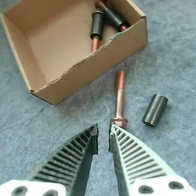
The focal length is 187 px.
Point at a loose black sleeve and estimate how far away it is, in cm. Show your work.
Pixel: (155, 109)
Opposite edges: (148, 125), (162, 95)
Apparent size = sqrt((162 - 148)^2 + (125 - 95)^2) = 33 px
Physical size: about 3.5 cm
Distance from the camera = focal length * physical size / apparent size = 187 * 3.5 / 33 = 19.8 cm
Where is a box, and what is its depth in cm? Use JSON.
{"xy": [76, 54], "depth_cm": 26.7}
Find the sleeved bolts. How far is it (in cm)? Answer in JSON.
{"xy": [97, 25], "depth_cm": 25.3}
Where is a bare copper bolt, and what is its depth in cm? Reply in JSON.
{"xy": [120, 95], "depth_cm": 22.0}
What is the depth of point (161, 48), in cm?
23.6
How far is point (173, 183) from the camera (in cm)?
7.7
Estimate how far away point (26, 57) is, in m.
0.251
